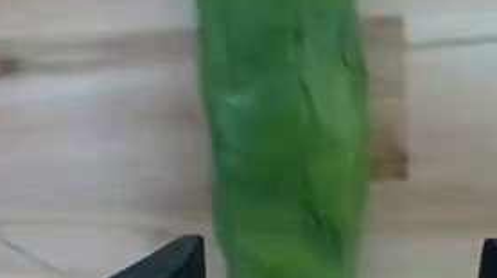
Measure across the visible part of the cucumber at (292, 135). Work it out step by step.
Actual span: about 3.5 cm
Edge pixels: (210, 141), (369, 130)
Span in pixels = sqrt((369 - 210)^2 + (141 - 130)^2) = 159 px
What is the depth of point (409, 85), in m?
0.155
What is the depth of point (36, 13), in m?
0.156
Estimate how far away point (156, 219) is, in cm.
16.6
